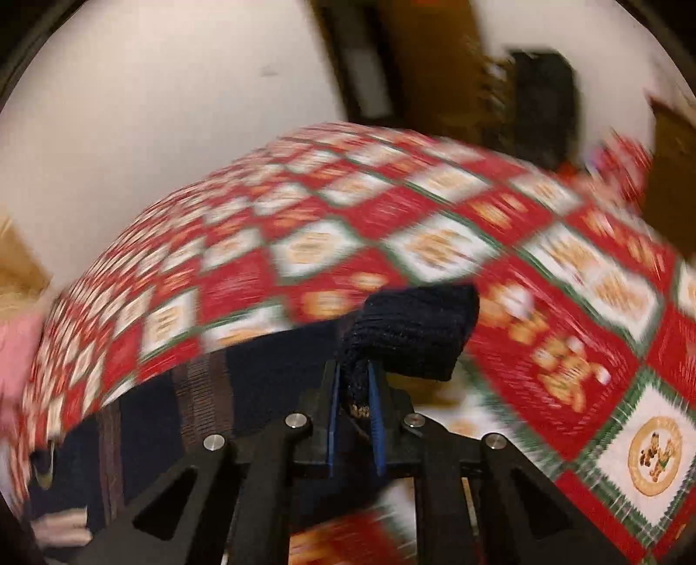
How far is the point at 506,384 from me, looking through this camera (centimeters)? Depth: 13.3 centimeters.
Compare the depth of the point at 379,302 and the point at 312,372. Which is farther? The point at 312,372 is farther.
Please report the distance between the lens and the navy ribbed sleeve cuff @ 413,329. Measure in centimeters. About 11.7 centimeters.
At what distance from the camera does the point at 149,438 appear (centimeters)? Its depth is about 15.5 centimeters.
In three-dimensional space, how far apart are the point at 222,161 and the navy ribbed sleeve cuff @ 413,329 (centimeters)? Roughly 194.4 centimeters.
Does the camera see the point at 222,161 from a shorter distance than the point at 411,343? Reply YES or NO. NO
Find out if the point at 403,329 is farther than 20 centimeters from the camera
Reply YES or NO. NO
